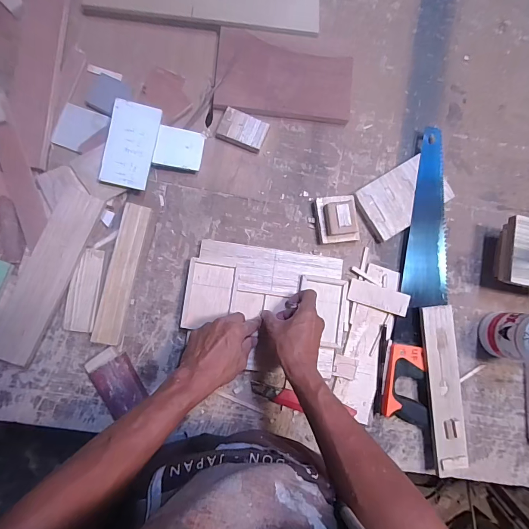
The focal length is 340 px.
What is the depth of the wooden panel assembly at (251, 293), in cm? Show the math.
Edge pixels: (180, 327), (333, 349)
Actual span ~ 25.8 cm
Apparent span = sqrt((333 - 180)**2 + (349 - 327)**2) = 155 px
Depth = focal length * actual span / apparent span = 340 * 25.8 / 155 = 56.6 cm
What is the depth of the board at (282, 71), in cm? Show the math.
Edge pixels: (216, 67), (351, 86)
Actual span ~ 24.1 cm
Apparent span = sqrt((351 - 216)**2 + (86 - 67)**2) = 136 px
Depth = focal length * actual span / apparent span = 340 * 24.1 / 136 = 60.2 cm
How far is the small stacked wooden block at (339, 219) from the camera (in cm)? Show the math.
Edge pixels: (334, 196), (339, 243)
Actual span ~ 8.1 cm
Apparent span = sqrt((339 - 334)**2 + (243 - 196)**2) = 47 px
Depth = focal length * actual span / apparent span = 340 * 8.1 / 47 = 58.6 cm
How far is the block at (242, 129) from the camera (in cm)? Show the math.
Edge pixels: (219, 120), (265, 138)
Actual span ~ 8.6 cm
Apparent span = sqrt((265 - 219)**2 + (138 - 120)**2) = 49 px
Depth = focal length * actual span / apparent span = 340 * 8.6 / 49 = 59.7 cm
